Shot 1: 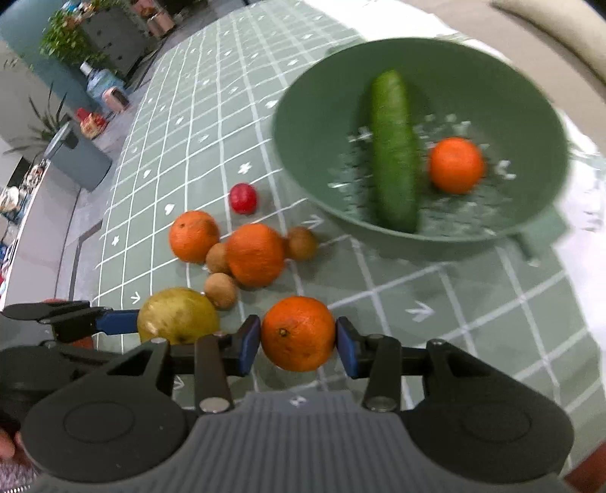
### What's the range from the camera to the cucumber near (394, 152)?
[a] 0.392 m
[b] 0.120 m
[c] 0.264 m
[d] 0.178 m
[d]

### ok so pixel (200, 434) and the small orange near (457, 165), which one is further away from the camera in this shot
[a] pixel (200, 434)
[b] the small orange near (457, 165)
[b]

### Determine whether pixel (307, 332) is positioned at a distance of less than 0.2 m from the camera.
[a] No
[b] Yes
[b]

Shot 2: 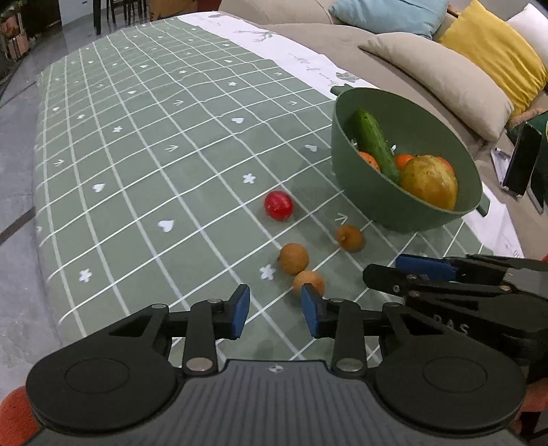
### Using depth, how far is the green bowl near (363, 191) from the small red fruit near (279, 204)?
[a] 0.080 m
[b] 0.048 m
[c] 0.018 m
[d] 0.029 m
[a]

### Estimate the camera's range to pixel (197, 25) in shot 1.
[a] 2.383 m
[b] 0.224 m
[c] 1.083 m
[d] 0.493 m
[a]

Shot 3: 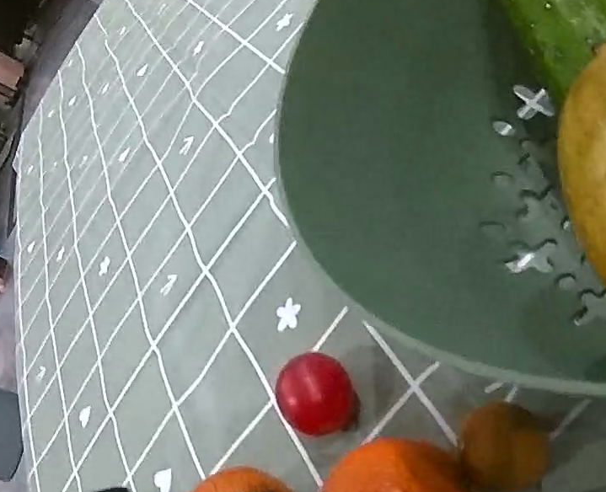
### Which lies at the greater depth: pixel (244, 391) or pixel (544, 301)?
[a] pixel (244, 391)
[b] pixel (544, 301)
[a]

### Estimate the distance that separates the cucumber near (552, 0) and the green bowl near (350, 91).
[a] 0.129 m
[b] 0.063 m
[b]

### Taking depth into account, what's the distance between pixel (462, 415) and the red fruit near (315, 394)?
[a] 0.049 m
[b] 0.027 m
[a]

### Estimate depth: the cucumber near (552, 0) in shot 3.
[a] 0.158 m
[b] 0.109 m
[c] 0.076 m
[a]

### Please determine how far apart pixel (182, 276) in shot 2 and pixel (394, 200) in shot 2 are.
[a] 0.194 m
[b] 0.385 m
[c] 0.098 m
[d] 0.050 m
[a]

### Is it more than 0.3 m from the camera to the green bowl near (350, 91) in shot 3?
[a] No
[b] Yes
[a]

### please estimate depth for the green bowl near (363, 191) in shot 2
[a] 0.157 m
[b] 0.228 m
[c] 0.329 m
[b]

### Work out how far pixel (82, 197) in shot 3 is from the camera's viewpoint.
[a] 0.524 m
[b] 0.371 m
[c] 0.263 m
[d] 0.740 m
[a]

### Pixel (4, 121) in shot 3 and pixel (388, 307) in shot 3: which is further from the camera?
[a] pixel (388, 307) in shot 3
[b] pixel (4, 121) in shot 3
[b]

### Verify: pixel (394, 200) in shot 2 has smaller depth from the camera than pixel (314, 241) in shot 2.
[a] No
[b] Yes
[b]

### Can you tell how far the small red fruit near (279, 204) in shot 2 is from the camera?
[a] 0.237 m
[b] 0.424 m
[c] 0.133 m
[a]

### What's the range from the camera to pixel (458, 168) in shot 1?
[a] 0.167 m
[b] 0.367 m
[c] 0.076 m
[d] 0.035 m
[a]

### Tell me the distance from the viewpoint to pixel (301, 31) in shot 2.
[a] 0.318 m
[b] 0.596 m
[b]

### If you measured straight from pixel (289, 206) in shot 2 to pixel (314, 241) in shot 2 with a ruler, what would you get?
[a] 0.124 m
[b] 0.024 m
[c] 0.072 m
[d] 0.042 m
[d]

